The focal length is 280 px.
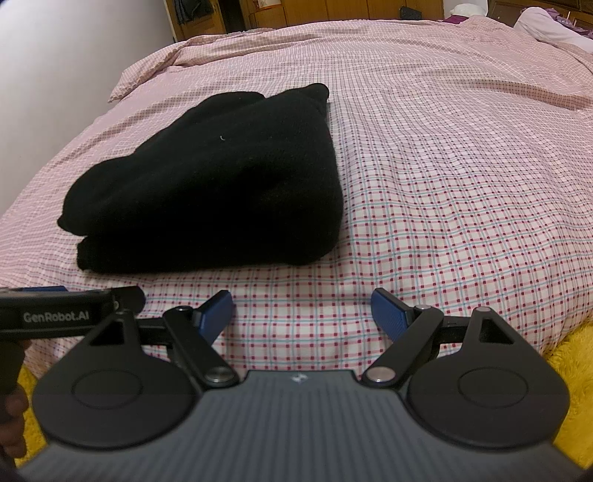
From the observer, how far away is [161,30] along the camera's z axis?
94.28 inches

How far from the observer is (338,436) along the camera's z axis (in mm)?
40

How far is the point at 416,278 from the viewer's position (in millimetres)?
134

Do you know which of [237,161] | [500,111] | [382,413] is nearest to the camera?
[382,413]

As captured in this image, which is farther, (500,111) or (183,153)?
(500,111)

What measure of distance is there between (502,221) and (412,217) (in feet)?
0.213

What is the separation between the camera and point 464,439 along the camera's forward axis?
0.033 m

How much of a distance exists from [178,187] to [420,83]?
346 millimetres

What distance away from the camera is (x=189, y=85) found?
1.844 ft

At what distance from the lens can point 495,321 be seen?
0.231 feet

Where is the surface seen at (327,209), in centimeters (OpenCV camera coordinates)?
(1.2, -1.1, 13.2)

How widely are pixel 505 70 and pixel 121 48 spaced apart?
3052 mm

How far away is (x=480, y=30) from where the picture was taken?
733 millimetres

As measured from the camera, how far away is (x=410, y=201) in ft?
0.545

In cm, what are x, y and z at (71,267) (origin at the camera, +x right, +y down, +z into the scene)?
(-19.4, 3.0, 17.1)

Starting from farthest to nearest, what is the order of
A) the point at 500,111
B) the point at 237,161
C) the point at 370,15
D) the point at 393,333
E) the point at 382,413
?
the point at 370,15, the point at 500,111, the point at 237,161, the point at 393,333, the point at 382,413

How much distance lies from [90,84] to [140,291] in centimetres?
259.4

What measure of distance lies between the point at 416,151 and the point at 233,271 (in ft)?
0.541

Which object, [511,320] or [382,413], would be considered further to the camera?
[511,320]

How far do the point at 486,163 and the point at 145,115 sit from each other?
20.85 inches

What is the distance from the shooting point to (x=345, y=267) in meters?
0.143

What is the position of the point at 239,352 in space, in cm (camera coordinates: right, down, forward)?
(-3.1, 6.0, 12.5)

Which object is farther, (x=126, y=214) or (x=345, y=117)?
(x=345, y=117)
